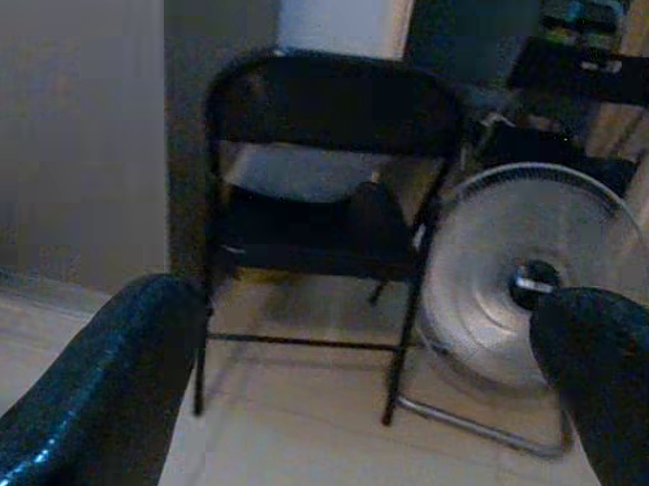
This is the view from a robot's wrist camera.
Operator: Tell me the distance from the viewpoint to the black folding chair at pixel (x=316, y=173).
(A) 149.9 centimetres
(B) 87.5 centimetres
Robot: (B)
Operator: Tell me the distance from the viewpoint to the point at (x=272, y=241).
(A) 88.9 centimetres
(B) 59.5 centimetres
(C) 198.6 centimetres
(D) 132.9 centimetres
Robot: (A)
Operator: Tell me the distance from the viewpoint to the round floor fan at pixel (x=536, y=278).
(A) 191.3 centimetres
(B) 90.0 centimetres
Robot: (B)
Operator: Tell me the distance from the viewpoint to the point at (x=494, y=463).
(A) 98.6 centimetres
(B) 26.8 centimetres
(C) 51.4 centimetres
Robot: (A)
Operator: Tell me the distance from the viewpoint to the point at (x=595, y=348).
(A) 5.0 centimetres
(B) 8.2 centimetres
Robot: (B)
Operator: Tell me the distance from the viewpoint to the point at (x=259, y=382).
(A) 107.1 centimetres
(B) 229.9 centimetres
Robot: (A)
